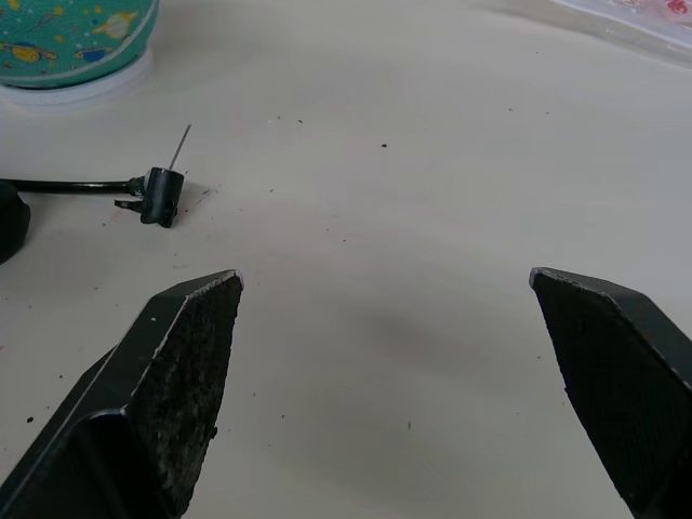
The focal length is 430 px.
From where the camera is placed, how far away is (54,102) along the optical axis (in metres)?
0.313

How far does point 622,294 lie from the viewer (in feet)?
0.249

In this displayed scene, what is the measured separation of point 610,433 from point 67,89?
0.377 meters

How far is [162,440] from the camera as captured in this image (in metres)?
0.063

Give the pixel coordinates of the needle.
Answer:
[181,144]

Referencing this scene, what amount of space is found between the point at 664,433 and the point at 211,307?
78 millimetres

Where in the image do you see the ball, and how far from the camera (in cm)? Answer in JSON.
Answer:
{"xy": [70, 38], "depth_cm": 27.4}

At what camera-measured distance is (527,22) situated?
36.6 centimetres

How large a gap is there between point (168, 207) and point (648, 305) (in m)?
0.214

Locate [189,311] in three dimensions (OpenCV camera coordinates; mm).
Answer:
(-28, 10, 74)

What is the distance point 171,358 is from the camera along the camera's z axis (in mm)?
66

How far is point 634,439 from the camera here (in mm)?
66

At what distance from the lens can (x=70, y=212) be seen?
0.786 ft

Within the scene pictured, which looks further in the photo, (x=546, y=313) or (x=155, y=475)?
(x=546, y=313)

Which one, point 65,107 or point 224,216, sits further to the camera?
point 65,107

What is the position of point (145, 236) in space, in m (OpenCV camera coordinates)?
(-0.108, -0.011, 0.227)

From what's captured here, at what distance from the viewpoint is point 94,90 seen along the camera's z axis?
316 millimetres
